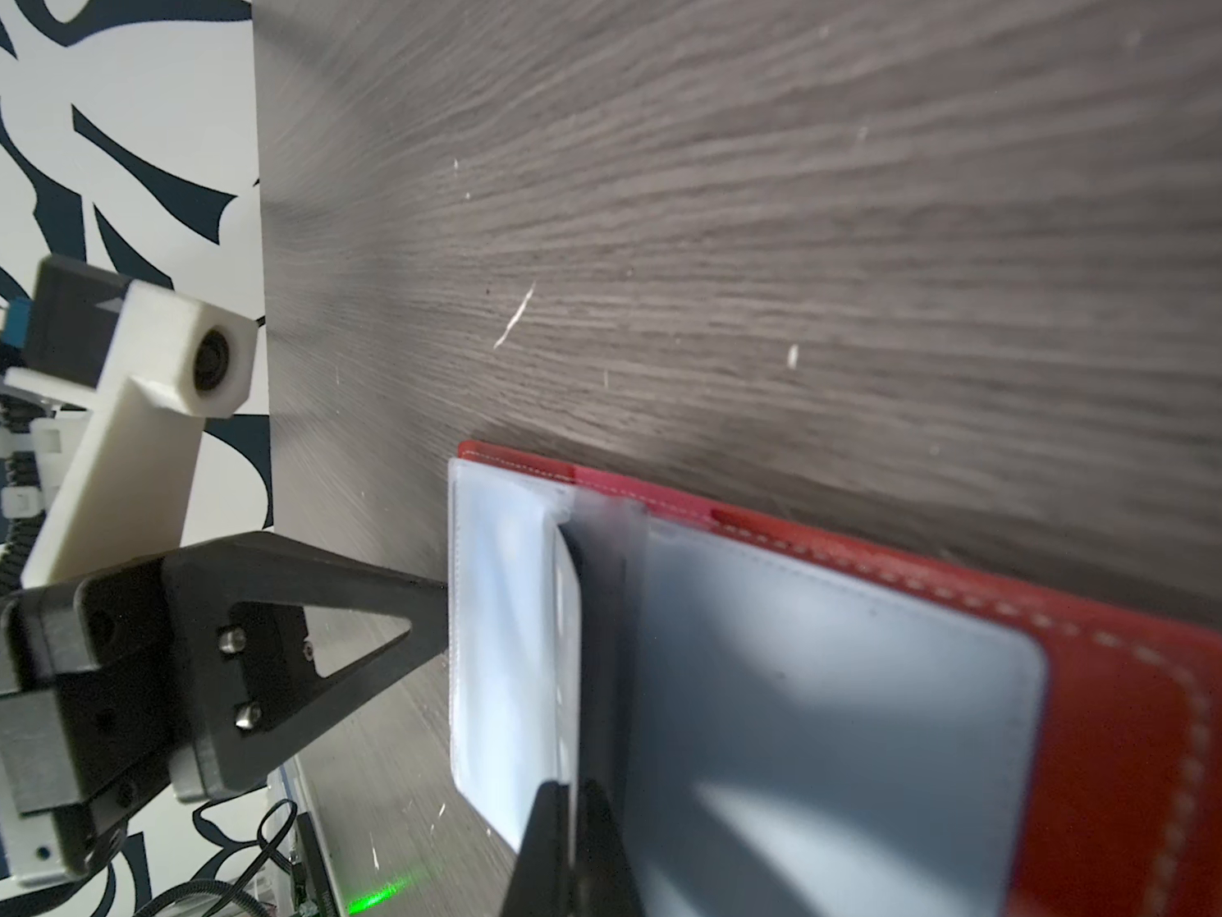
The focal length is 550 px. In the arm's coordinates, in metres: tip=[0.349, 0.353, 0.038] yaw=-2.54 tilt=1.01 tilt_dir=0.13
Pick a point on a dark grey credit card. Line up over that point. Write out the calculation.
Dark grey credit card: at (595, 661)
Going straight down, the gripper lands at: (655, 779)
Gap right in the picture ~ -0.016 m
Gap up in the picture ~ 0.017 m
Picture right, in the arm's axes = (cos(yaw), sin(yaw)) = (cos(-2.54), sin(-2.54)) = (-0.824, -0.566)
Picture up, in the arm's axes = (-sin(yaw), cos(yaw)) = (0.566, -0.824)
Move = gap right * picture right + gap up * picture up = -0.016 * (-0.824, -0.566) + 0.017 * (0.566, -0.824) = (0.023, -0.005) m
Target = tip + move = (0.349, 0.353) + (0.023, -0.005) = (0.372, 0.348) m
Distance to move = sqrt(0.023**2 + (-0.005)**2) = 0.024 m
Lined up before the move (within 0.02 m)? 0.024 >= 0.02, so no
